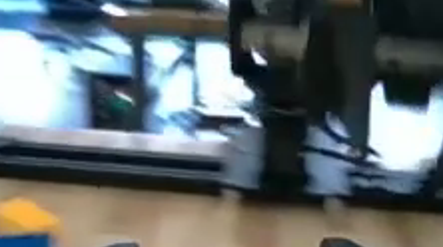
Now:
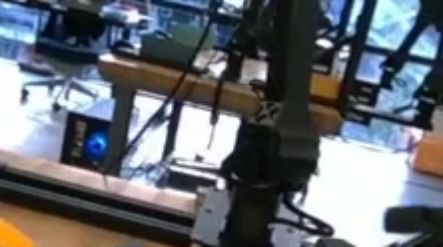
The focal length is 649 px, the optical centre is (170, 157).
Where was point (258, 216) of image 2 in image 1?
[289, 148]
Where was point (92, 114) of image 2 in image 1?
[112, 71]
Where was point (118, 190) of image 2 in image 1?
[142, 146]
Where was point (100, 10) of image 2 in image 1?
out of view
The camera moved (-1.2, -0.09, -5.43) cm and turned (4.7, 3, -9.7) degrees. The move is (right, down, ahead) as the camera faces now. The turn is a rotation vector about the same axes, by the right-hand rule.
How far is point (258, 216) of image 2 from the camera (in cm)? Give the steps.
Match in image 1: (289, 148)
Lens distortion: small
With the camera's turn undone = (289, 148) rotated by (-4.7, -3, 9.7) degrees = (250, 218)
Shift in x = 250 - 258 = -8 px, too small to triangulate
Depth ~ 74.6 cm
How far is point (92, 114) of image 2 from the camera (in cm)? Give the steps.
Match in image 1: (112, 71)
Lens distortion: small
With the camera's turn undone = (112, 71) rotated by (-4.7, -3, 9.7) degrees = (89, 113)
Shift in x = 89 - 92 = -3 px, too small to triangulate
Depth ~ 278.0 cm
